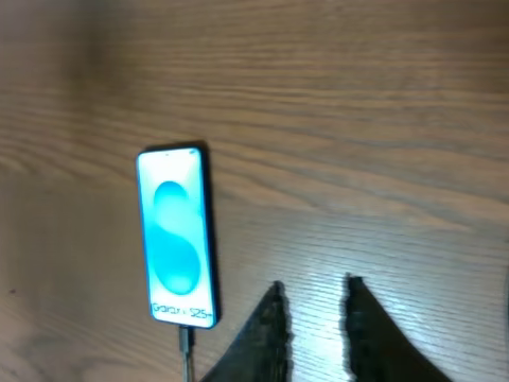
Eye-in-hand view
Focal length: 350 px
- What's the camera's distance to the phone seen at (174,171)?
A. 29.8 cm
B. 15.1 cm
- A. 29.8 cm
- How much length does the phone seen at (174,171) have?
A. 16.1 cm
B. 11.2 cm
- A. 16.1 cm
